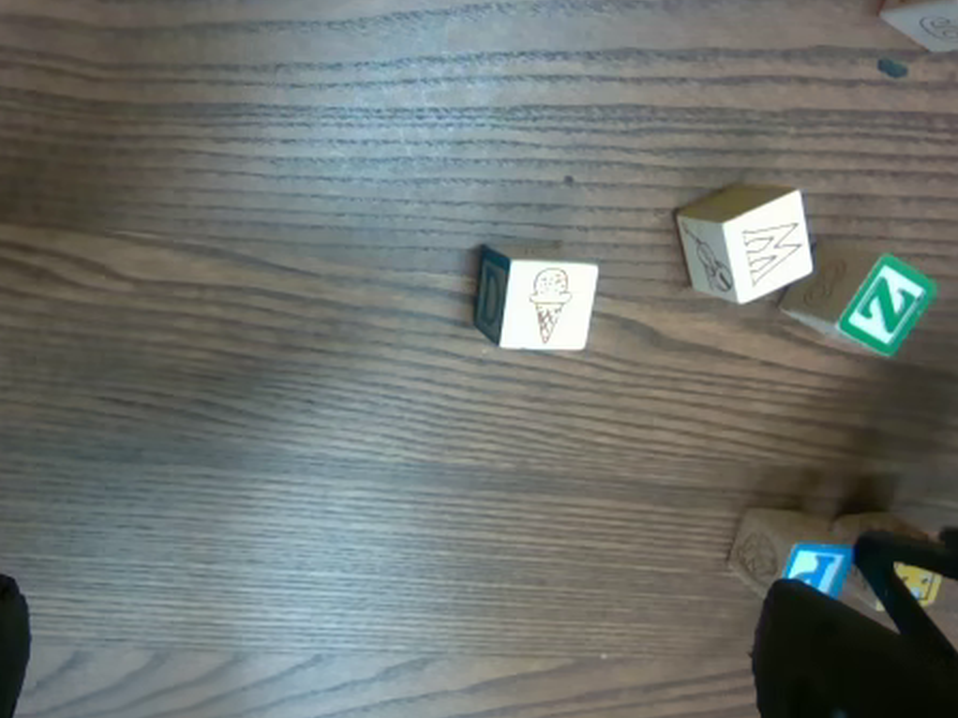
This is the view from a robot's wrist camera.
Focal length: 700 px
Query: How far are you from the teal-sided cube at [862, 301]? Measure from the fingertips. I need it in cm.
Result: About 23.6 cm.
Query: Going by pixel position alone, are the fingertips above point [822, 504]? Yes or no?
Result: No.
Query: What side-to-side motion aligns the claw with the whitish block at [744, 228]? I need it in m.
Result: 0.120 m right to line up with the whitish block at [744, 228].
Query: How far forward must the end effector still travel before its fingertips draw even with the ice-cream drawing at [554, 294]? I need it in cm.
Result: The ice-cream drawing at [554, 294] is 14.1 cm ahead.
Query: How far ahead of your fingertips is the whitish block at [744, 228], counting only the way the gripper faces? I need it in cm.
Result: The whitish block at [744, 228]: 15.5 cm.
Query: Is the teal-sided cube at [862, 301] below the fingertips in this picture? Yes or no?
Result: No.
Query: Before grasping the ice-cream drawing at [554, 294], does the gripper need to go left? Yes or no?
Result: no
